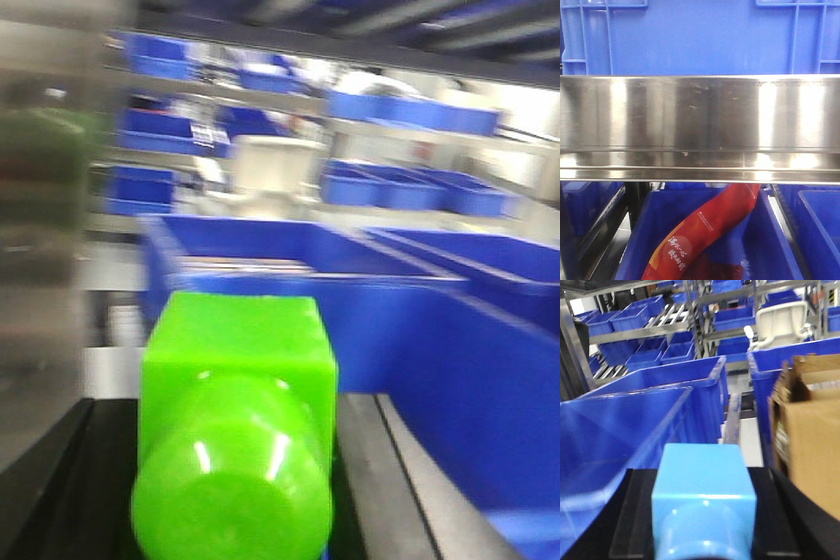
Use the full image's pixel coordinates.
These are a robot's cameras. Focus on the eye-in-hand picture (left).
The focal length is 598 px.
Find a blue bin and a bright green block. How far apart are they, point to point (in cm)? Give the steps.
Blue bin: pixel (457, 364), depth: about 69.5 cm
Bright green block: pixel (233, 425), depth: about 8.7 cm
Offset across the image: about 28.2 cm
Depth offset = 69.5 - 8.7 = 60.8 cm
Straight-line distance = sqrt(offset across the image^2 + depth offset^2) = sqrt(28.2^2 + 60.8^2) = 67.0 cm
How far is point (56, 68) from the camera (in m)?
0.233
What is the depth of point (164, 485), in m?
0.086
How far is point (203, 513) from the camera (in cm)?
8.4
